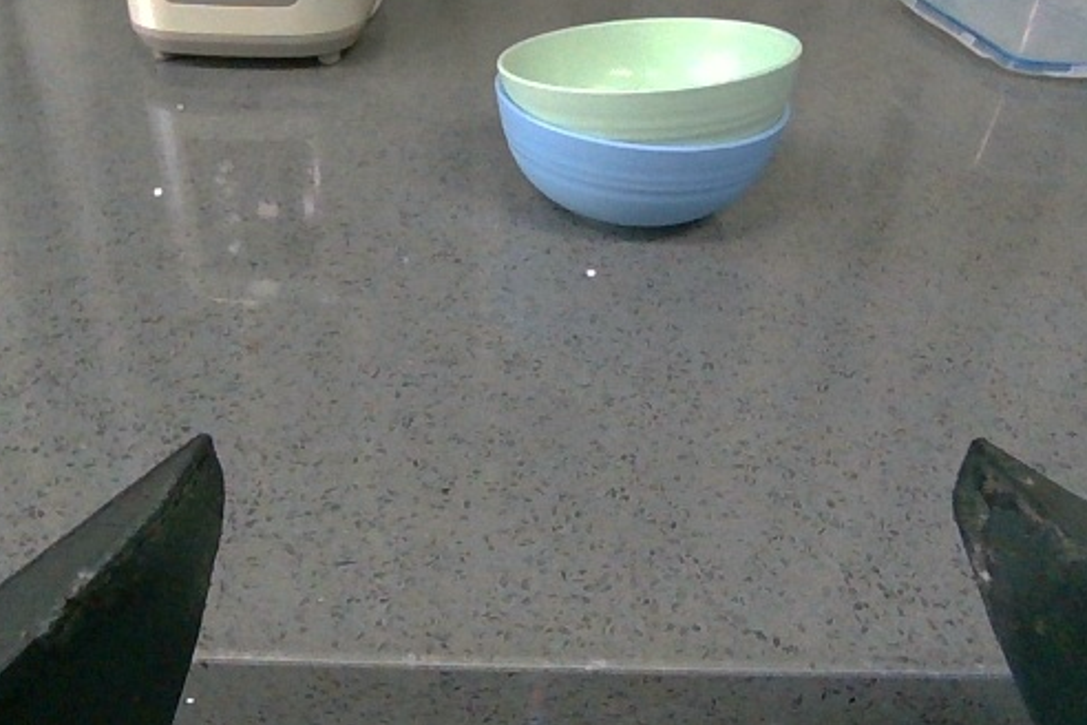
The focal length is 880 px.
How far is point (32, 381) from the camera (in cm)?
30.5
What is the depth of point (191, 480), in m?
0.090
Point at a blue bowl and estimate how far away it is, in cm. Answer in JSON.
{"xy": [635, 184], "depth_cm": 36.5}
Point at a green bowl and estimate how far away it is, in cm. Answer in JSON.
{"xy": [624, 67], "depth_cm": 45.1}
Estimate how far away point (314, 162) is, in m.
0.462
